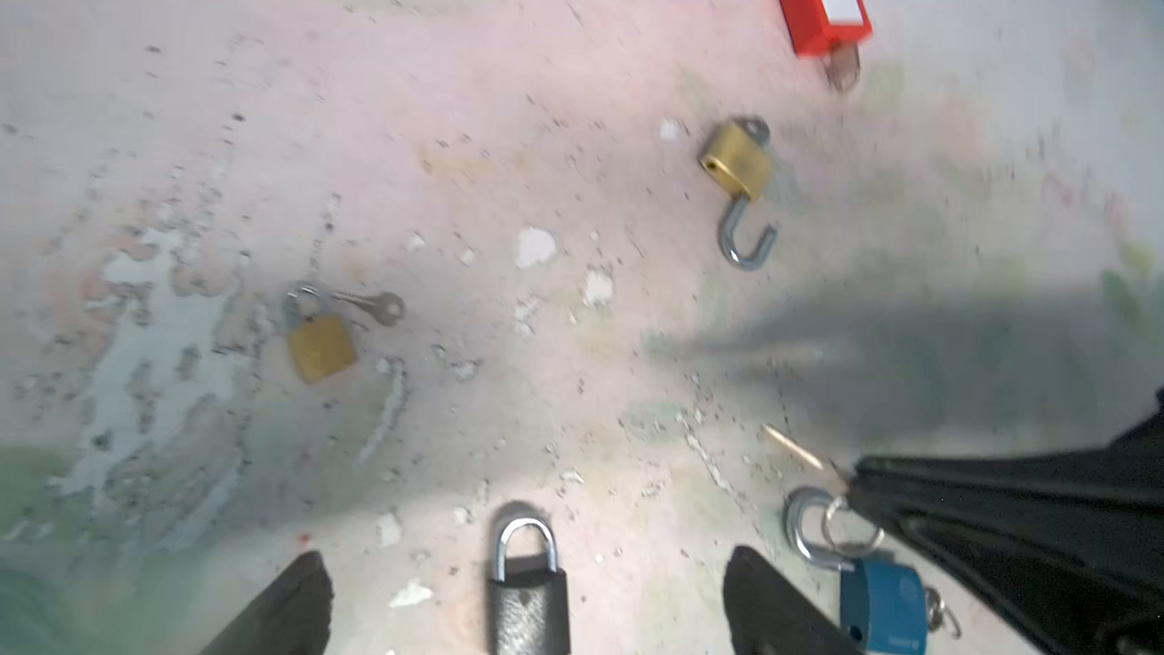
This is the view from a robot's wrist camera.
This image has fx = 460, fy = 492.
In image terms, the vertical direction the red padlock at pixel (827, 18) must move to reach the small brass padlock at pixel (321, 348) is down.
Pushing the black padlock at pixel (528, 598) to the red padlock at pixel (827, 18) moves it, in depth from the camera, farther
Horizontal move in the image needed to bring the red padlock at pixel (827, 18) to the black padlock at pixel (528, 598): left.
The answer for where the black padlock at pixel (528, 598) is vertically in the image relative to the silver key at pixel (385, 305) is down.
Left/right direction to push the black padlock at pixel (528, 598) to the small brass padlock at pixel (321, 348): left.
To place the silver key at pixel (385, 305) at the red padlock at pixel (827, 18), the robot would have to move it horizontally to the right in the image.
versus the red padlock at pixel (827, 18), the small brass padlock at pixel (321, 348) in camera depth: closer
